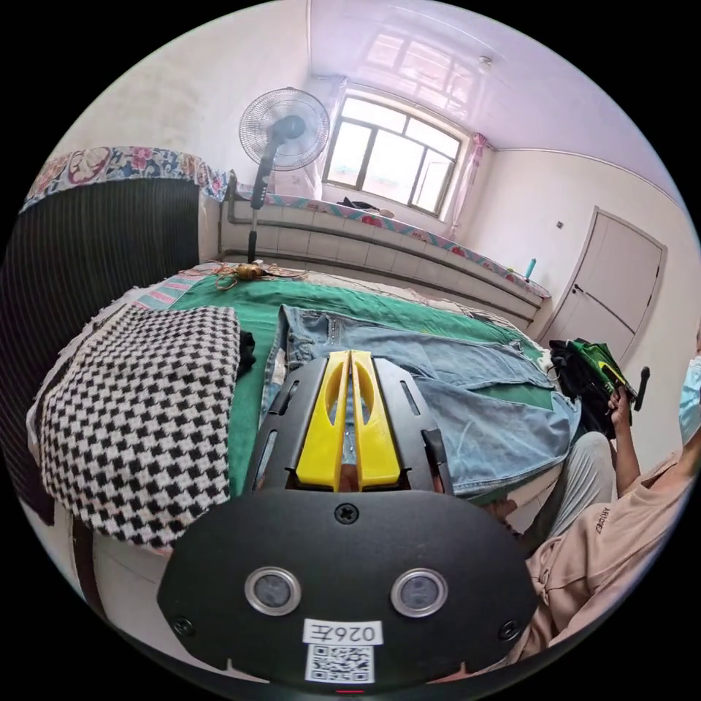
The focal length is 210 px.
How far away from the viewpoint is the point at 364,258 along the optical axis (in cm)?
158.5

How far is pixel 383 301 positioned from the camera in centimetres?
83.9

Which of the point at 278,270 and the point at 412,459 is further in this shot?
the point at 278,270

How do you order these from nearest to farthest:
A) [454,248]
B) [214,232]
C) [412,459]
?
[412,459], [214,232], [454,248]

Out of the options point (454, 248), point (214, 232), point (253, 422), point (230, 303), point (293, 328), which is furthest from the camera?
point (454, 248)

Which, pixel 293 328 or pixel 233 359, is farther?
pixel 293 328

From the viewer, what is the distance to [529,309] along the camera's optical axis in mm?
2158

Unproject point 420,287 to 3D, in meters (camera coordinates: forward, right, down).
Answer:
(1.803, 0.644, -0.649)

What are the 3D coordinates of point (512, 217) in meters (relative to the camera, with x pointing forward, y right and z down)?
(2.388, 2.754, -2.396)

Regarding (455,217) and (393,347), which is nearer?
(393,347)

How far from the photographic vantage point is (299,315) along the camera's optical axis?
1.751 feet

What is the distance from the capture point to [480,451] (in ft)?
1.167

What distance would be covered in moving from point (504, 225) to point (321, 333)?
13.344 feet

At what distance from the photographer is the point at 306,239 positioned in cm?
141.3

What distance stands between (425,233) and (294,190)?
5.044ft

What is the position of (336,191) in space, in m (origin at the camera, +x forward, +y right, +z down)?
(2.691, -0.246, -2.660)

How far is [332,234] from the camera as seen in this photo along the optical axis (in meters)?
1.414

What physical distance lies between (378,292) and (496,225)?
3.635 meters

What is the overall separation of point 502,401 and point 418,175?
163.45 inches

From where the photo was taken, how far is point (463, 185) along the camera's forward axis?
276.0 centimetres

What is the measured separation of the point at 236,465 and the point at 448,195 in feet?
15.582

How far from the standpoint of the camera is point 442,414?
1.348 ft

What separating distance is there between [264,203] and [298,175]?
43.64 inches
